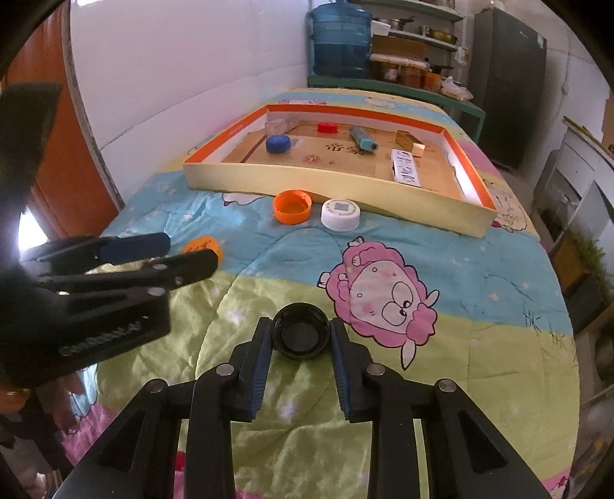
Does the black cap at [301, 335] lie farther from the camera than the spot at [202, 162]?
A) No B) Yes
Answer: A
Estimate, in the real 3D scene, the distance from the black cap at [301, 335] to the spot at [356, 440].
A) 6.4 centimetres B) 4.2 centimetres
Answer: A
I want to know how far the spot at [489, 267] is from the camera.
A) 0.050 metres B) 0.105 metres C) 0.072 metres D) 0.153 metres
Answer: D
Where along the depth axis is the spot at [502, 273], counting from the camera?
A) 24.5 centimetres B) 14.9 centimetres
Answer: B
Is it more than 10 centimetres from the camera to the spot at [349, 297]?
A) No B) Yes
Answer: B
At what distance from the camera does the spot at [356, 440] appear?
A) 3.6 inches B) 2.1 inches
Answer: A
